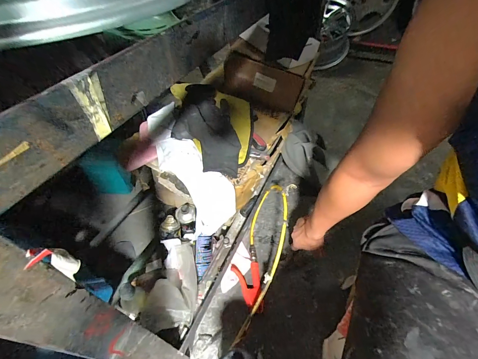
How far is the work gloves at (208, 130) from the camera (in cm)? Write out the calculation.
Edge pixels: (209, 84), (209, 171)
Physical size ≈ 18.9 cm
Apparent size = 171 - 84 = 87 px
Focal length ≈ 240 px
Distance from the camera = focal length * physical size / apparent size = 240 * 18.9 / 87 = 52.1 cm
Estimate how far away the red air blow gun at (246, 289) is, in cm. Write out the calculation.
Edge pixels: (250, 248), (263, 307)
Physical size ≈ 17.5 cm
Apparent size = sqrt((263 - 250)^2 + (307 - 248)^2) = 60 px
Distance from the camera = focal length * physical size / apparent size = 240 * 17.5 / 60 = 70.0 cm
